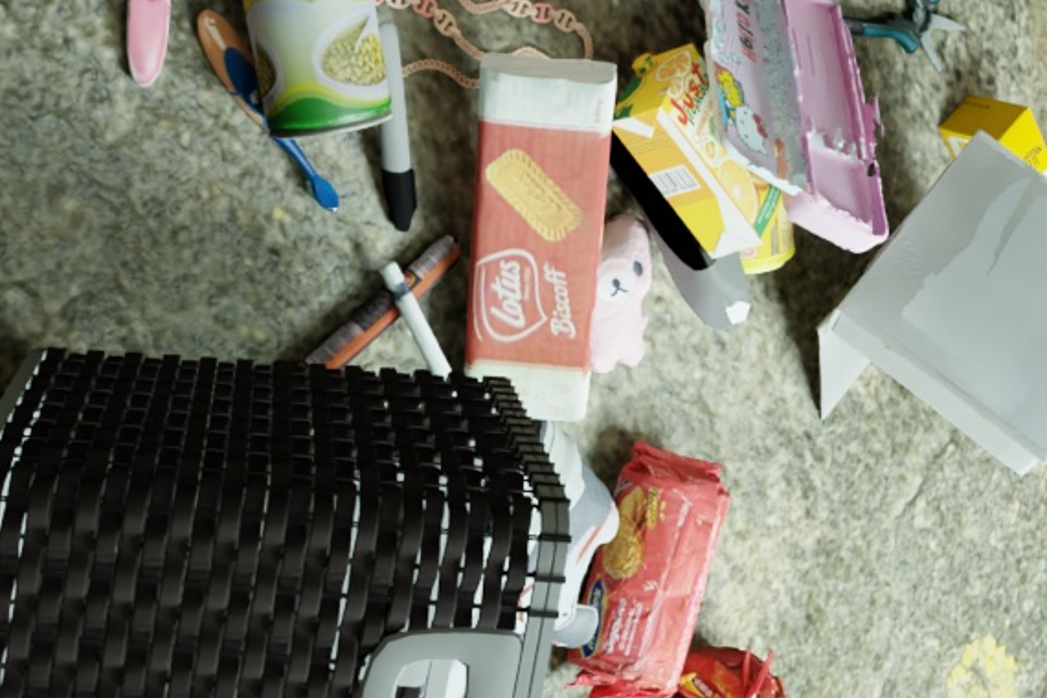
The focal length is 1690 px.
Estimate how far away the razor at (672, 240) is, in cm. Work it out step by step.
Edges: (610, 138), (741, 323)
Physical span across the line of sight ≈ 14.3 cm
Span in the image = √((741 − 610)² + (323 − 138)²) = 227 px
Distance = focal length × physical span / span in the image = 1690 × 14.3 / 227 = 106.5 cm
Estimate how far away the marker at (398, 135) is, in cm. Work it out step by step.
Edges: (384, 10), (402, 231)
Physical span across the line of sight ≈ 12.4 cm
Span in the image = √((402 − 384)² + (231 − 10)²) = 222 px
Distance = focal length × physical span / span in the image = 1690 × 12.4 / 222 = 94.4 cm
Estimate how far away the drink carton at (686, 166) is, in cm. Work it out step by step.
Edges: (636, 58), (747, 255)
Physical span across the line of sight ≈ 13.6 cm
Span in the image = √((747 − 636)² + (255 − 58)²) = 226 px
Distance = focal length × physical span / span in the image = 1690 × 13.6 / 226 = 101.7 cm
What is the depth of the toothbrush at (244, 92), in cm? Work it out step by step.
Edges: (204, 10), (328, 210)
Physical span across the line of sight ≈ 12.8 cm
Span in the image = √((328 − 204)² + (210 − 10)²) = 235 px
Distance = focal length × physical span / span in the image = 1690 × 12.8 / 235 = 92.1 cm
